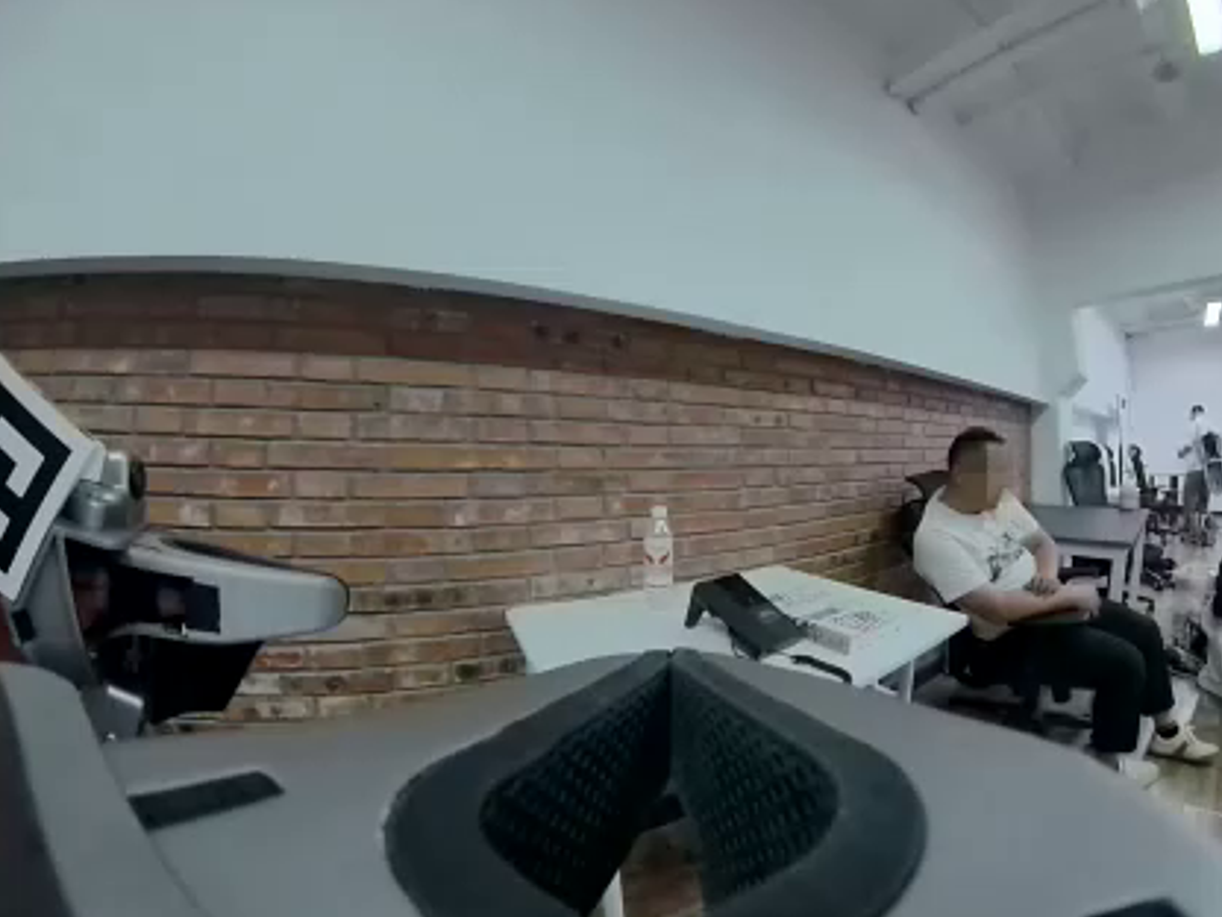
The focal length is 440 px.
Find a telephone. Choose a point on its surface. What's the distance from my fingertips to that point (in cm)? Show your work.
Where the fingertips would meet: pixel (643, 643), depth ≈ 10.7 cm
Telephone: pixel (747, 615), depth ≈ 76.5 cm
Forward = object depth - fingertip depth = 76.5 - 10.7 = 65.8 cm
Right of the fingertips ≈ 14.5 cm
Down from the fingertips ≈ 27.4 cm
Distance = √(forward² + right² + down²) = √(65.8² + 14.5² + 27.4²) = 72.7 cm
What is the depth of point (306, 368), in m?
0.748
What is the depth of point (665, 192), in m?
1.028
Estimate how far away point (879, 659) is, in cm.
66.5
